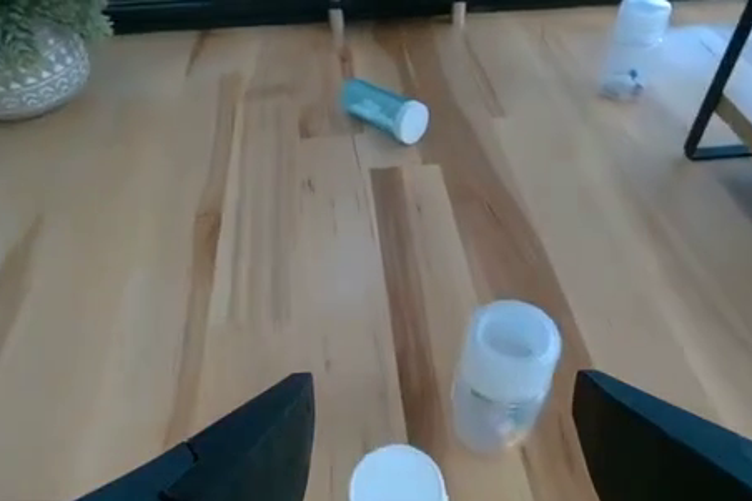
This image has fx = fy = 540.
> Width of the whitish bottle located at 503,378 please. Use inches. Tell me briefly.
Measured across, the whitish bottle located at 503,378 comes to 1.3in.
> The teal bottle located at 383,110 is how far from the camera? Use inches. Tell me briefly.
The depth of the teal bottle located at 383,110 is 13.9in.
